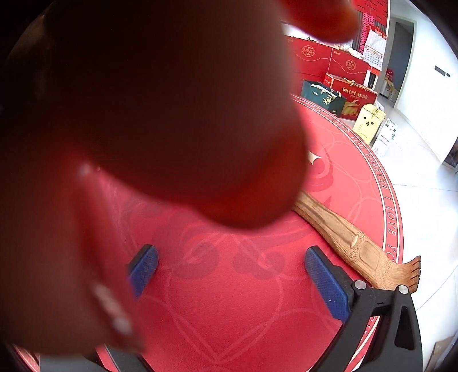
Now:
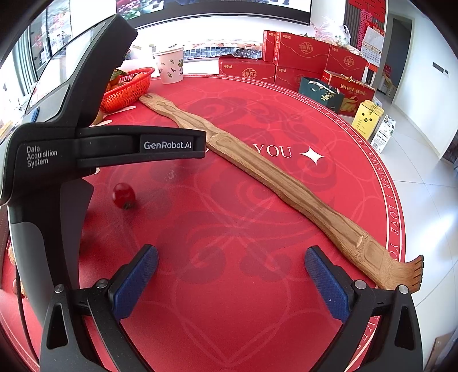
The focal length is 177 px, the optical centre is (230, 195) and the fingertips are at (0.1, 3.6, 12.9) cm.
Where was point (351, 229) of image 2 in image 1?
[346, 229]
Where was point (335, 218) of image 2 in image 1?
[330, 217]
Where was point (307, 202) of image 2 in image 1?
[302, 201]
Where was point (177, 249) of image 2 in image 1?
[172, 244]
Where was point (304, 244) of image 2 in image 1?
[298, 243]
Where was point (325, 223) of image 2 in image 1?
[319, 222]
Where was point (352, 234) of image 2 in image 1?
[347, 234]
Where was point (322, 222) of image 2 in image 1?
[316, 221]
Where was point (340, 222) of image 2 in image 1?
[335, 222]
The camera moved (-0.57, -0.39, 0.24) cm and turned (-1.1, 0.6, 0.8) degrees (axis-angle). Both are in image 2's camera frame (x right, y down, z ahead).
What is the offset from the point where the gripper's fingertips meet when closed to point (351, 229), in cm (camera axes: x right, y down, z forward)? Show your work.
Same point in image 1: (346, 229)
Lens distortion: too large to triangulate
Depth ≈ 11.3 cm
Right of the camera ≈ 9.5 cm
Down from the camera ≈ 2.6 cm
From the fingertips = (right, down, depth) − fingertips = (9.5, 2.6, 11.3) − (0.1, 3.6, 12.9) = (9.4, -1.0, -1.6) cm
Between the fingers? no
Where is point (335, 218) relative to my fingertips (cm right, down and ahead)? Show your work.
Same point in image 1: (330, 217)
Lens distortion: too large to triangulate
Depth ≈ 12.0 cm
Right of the camera ≈ 8.2 cm
Down from the camera ≈ 1.7 cm
From the fingertips = (right, down, depth) − fingertips = (8.2, 1.7, 12.0) − (0.1, 3.6, 12.9) = (8.1, -1.9, -0.9) cm
Between the fingers? no
